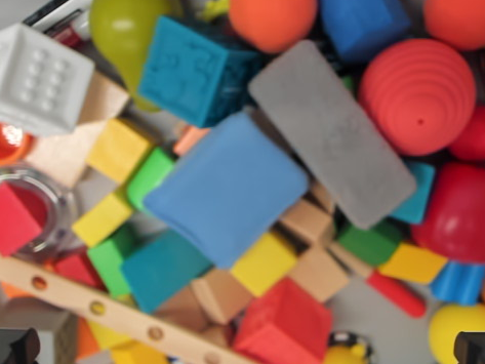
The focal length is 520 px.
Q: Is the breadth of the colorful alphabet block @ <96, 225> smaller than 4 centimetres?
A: yep
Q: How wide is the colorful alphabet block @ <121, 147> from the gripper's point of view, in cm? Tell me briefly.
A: 3.5 centimetres wide.
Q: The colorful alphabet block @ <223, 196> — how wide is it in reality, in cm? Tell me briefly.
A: Approximately 9.0 centimetres.
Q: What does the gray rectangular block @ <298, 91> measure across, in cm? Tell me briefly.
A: 5.1 centimetres
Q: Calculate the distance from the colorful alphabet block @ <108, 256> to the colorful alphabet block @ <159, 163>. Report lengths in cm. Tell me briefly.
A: Somewhere around 8.3 centimetres.
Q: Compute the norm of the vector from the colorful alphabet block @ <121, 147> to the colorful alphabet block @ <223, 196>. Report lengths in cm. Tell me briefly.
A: 9.7 centimetres or so.
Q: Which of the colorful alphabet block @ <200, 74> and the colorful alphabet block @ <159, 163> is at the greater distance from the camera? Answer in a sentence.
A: I think the colorful alphabet block @ <159, 163>.
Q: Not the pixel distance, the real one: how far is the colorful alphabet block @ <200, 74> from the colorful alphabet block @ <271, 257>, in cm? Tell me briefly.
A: roughly 15.0 centimetres
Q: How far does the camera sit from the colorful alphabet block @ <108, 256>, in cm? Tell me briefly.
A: Maybe 40.6 centimetres.
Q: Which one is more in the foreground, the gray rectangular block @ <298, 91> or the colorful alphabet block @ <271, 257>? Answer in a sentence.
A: The gray rectangular block is nearer the lens.
